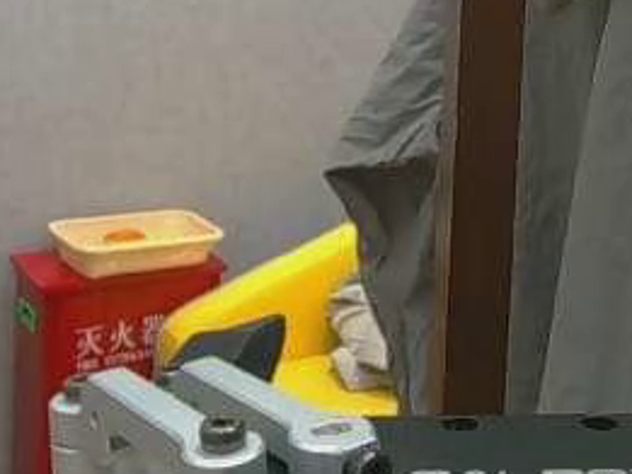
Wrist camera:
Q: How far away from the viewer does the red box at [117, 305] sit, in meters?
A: about 1.835 meters
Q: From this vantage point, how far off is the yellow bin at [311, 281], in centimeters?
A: about 192.2 centimeters
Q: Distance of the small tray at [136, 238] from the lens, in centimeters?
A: about 192.8 centimeters
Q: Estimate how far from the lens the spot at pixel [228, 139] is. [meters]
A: about 2.122 meters
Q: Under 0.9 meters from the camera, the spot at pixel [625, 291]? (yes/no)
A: yes
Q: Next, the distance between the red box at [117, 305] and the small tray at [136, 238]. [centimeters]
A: about 15.4 centimeters
